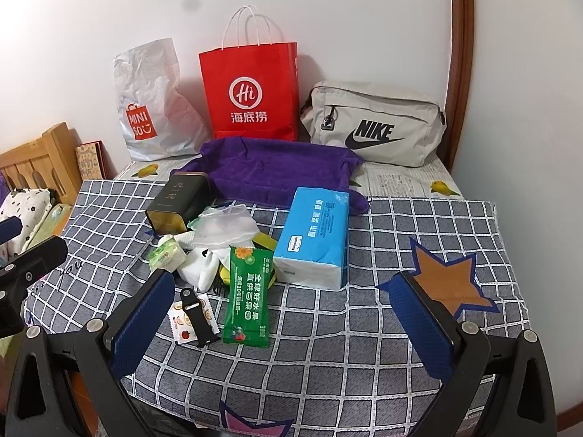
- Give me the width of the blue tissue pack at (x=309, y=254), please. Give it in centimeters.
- 8.9 centimeters.
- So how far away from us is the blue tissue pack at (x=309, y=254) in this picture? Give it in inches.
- 12.2 inches.
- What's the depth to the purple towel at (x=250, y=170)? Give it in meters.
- 0.578 meters.
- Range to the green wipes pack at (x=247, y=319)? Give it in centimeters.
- 28.4 centimeters.
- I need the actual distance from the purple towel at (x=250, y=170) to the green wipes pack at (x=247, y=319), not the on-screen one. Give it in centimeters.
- 36.4 centimeters.
